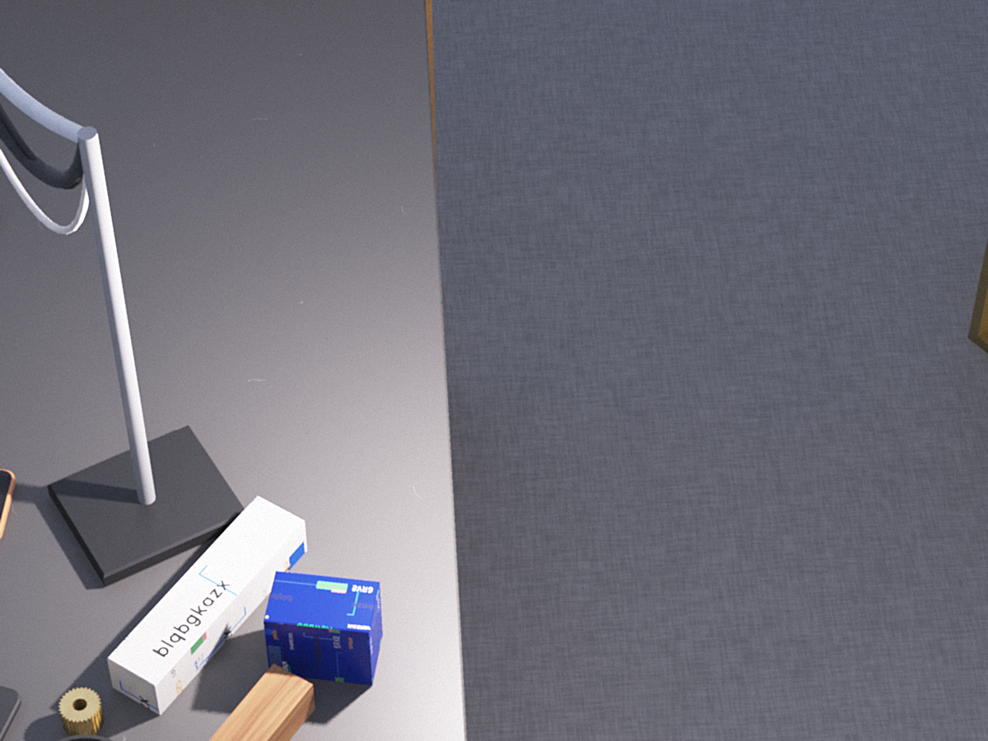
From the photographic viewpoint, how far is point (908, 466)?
122.27 inches

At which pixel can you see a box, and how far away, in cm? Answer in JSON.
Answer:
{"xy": [207, 605], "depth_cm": 194.2}

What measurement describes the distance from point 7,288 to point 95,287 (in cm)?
7.6

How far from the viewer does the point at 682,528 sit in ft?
9.983

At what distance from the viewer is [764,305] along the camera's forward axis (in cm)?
328.5

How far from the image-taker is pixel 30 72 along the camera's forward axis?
2.407 meters

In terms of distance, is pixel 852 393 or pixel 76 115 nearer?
pixel 76 115

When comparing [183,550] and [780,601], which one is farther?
[780,601]

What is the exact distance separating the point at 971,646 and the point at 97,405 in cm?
122.1

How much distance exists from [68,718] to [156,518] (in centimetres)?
20.1

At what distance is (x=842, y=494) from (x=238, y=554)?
1.264 metres

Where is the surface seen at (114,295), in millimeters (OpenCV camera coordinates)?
(-276, -54, 1859)

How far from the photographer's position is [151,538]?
2016 mm

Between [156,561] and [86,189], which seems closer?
[86,189]

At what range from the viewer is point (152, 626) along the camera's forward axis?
6.327 feet

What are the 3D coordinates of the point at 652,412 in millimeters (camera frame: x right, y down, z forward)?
(196, 53, 3164)

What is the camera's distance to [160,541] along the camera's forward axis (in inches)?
79.29

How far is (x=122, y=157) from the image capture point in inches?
91.67
